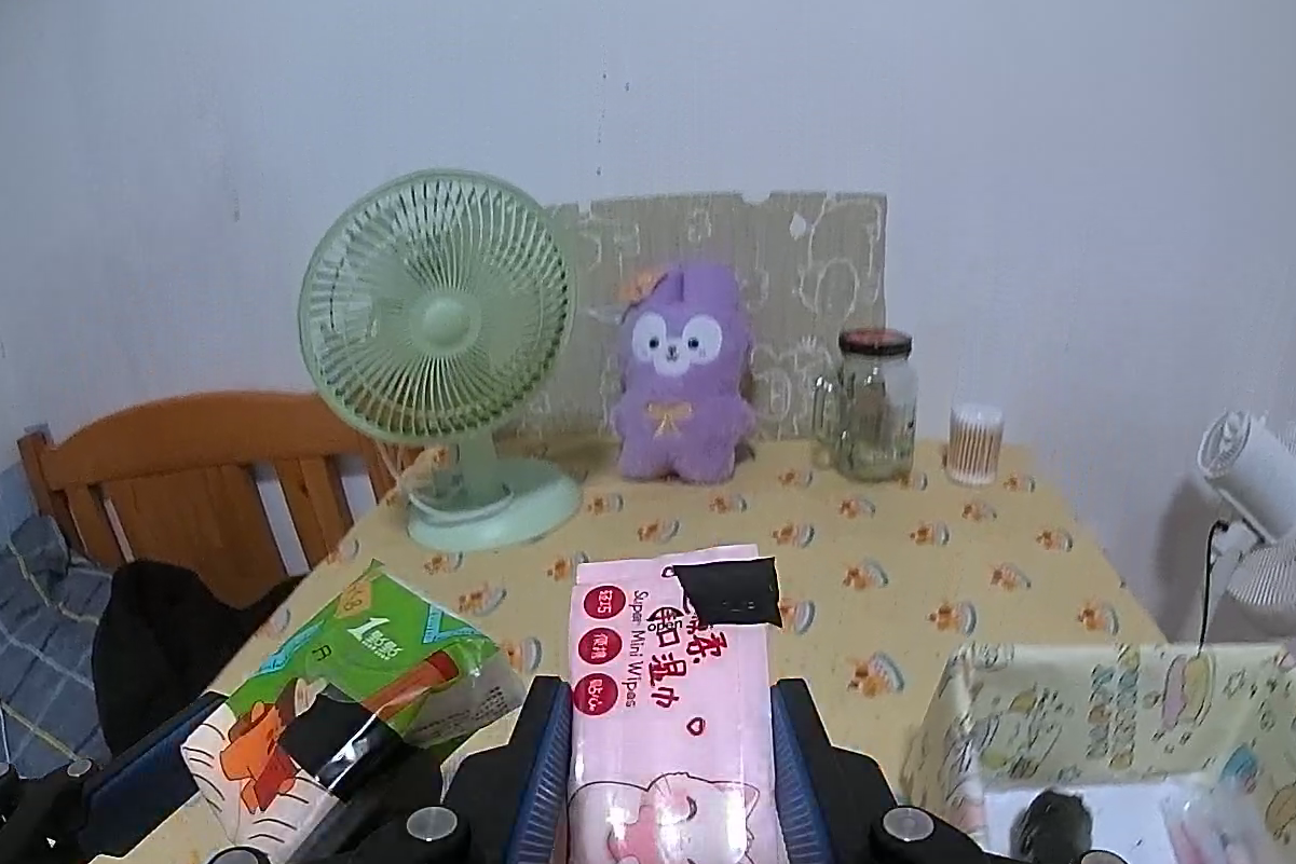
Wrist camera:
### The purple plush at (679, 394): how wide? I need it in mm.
My estimate is 125 millimeters.

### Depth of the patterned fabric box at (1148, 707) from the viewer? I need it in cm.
Roughly 24.8 centimeters from the viewpoint.

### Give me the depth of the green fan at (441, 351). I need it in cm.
Its depth is about 45.3 centimeters.

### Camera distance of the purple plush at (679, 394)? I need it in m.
Approximately 0.637 meters.

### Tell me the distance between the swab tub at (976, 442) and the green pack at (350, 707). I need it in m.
Somewhere around 0.623 meters.

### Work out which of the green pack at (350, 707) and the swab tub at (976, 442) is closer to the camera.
The green pack is closest.

